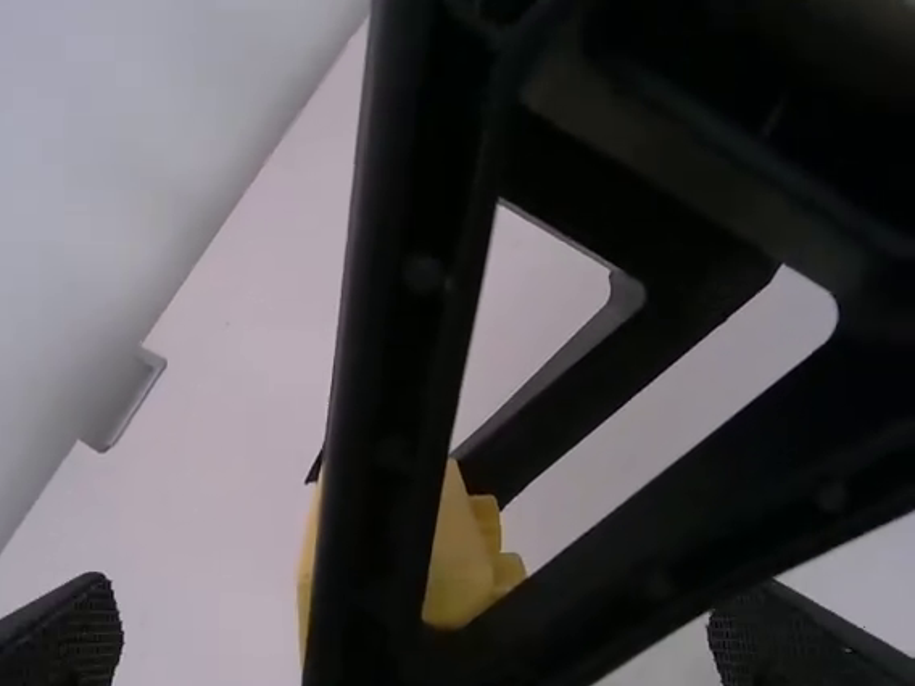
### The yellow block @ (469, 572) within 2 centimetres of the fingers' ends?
nope

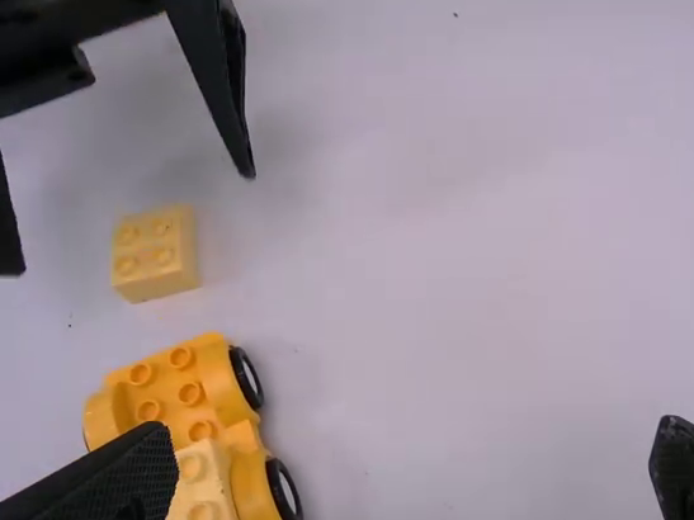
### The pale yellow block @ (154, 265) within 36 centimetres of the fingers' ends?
yep

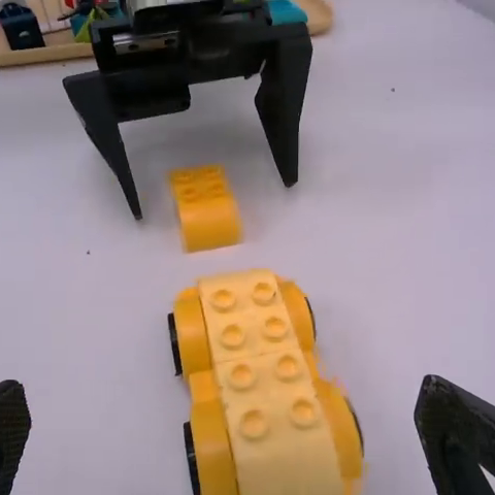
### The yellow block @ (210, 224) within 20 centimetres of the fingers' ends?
yep

